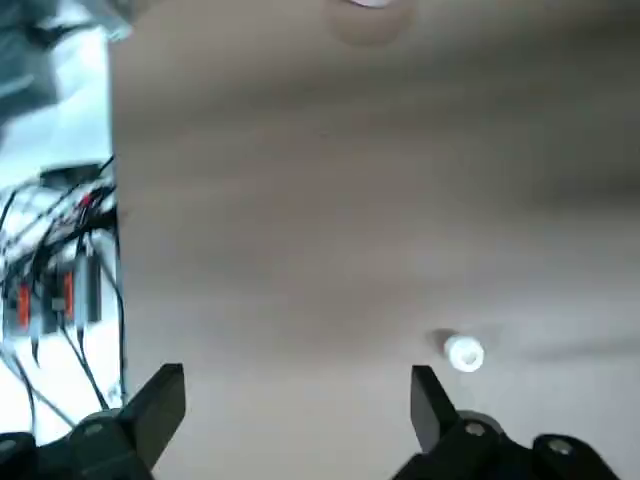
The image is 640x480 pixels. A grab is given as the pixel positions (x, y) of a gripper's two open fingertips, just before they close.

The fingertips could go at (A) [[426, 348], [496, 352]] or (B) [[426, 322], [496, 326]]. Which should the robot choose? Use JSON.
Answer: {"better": "A", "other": "slips"}

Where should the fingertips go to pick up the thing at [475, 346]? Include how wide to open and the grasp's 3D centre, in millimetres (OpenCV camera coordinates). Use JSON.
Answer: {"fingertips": [[447, 371], [475, 332]], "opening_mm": 56, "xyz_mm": [160, 122, 442]}

